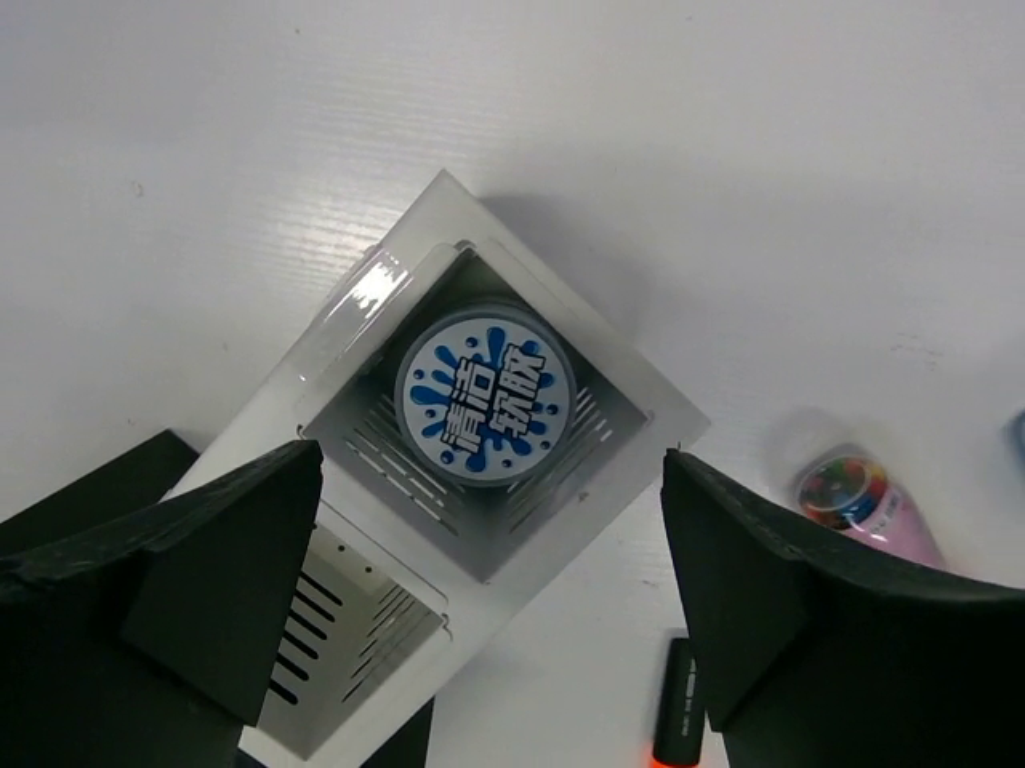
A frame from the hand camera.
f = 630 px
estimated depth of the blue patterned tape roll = 220 mm
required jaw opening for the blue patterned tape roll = 63 mm
